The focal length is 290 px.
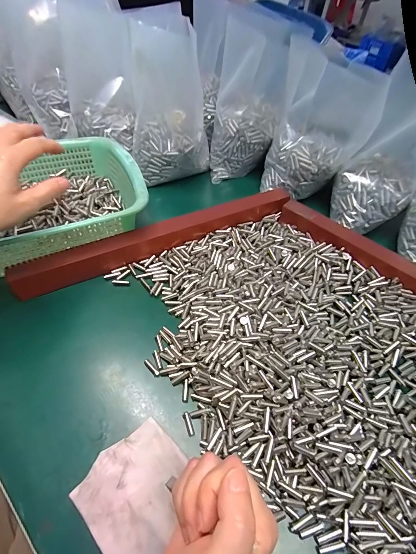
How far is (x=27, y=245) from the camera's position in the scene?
1.097ft

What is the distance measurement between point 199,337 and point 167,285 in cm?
9.4

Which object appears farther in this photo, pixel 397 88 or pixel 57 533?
pixel 397 88

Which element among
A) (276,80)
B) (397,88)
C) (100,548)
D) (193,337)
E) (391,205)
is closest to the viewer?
(100,548)

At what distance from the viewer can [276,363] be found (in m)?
0.292

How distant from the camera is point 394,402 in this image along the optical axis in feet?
0.961

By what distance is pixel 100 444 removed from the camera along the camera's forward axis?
0.262 m

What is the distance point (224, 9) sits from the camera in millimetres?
435

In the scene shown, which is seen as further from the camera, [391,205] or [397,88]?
[391,205]

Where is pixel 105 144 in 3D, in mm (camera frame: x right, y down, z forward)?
(-166, -214, 470)

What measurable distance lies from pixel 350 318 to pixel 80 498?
32.6cm

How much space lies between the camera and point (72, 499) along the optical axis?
23.4cm

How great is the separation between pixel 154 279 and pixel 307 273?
0.203m

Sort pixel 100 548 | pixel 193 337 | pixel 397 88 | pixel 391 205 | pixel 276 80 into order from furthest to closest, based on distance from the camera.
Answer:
pixel 276 80
pixel 391 205
pixel 397 88
pixel 193 337
pixel 100 548

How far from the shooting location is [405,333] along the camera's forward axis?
0.339m

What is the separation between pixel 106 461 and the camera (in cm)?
25.2

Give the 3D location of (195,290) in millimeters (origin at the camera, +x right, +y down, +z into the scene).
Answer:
(-15, 17, 360)

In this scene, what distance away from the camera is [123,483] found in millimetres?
243

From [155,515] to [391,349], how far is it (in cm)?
28.6

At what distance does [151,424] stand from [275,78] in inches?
20.63

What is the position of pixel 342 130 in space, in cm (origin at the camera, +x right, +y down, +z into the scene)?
(20.0, -21.8, 43.1)

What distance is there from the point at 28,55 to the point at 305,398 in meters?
0.744

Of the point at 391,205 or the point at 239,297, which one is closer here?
the point at 239,297
